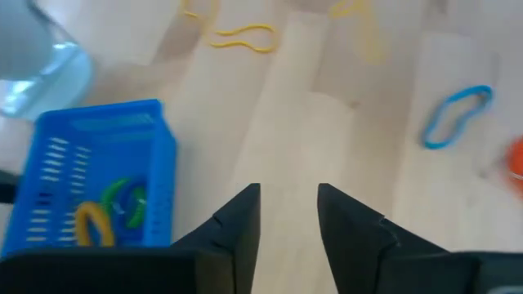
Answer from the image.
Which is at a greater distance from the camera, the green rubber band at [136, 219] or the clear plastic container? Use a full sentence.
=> Of the green rubber band at [136, 219] and the clear plastic container, the more distant from the viewpoint is the clear plastic container.
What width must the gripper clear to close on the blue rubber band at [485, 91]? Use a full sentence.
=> Side to side, the width of the blue rubber band at [485, 91] is about 2.6 centimetres.
